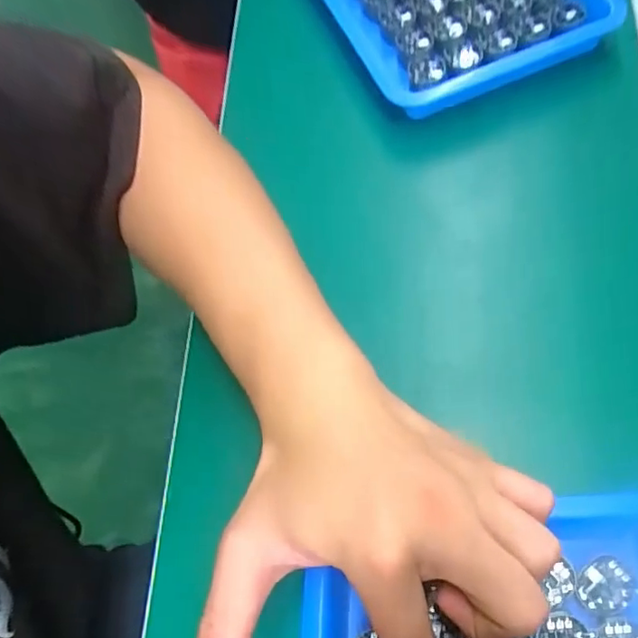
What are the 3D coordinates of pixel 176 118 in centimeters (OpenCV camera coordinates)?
(-6.9, -9.7, 34.9)

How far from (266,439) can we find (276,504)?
0.127 feet

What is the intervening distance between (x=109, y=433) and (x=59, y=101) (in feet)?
3.08

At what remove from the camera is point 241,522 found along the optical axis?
0.23 meters

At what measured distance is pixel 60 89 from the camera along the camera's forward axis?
0.30 m

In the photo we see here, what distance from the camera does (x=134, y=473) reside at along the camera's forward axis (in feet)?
3.74

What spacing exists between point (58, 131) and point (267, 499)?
0.569 ft

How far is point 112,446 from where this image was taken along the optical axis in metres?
1.13

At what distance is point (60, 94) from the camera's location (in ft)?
0.96

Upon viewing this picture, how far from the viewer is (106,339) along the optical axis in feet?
3.52

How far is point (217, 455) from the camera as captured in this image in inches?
11.57

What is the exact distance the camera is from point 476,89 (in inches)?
15.76

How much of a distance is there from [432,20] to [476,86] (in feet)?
0.27

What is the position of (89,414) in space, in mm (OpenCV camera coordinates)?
(-408, 195, 1120)

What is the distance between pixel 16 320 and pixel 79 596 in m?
0.17

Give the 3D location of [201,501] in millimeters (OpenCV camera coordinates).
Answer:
(-59, 97, 292)

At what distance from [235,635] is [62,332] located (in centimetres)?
21.1

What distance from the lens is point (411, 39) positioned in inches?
17.52

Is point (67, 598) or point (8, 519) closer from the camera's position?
point (8, 519)
